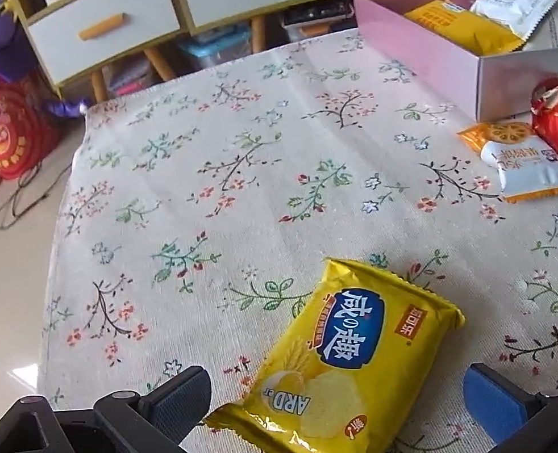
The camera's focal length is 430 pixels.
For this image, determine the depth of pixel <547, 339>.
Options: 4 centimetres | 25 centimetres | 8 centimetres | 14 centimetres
14 centimetres
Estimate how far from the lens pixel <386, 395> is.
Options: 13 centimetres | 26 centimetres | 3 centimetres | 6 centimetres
13 centimetres
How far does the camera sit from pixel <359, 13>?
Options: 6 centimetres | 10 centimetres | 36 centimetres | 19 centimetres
36 centimetres
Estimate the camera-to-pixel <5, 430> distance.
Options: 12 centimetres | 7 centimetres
7 centimetres
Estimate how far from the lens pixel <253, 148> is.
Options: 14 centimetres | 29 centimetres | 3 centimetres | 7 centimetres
29 centimetres
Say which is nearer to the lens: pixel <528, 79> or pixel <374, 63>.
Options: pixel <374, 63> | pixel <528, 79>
pixel <528, 79>
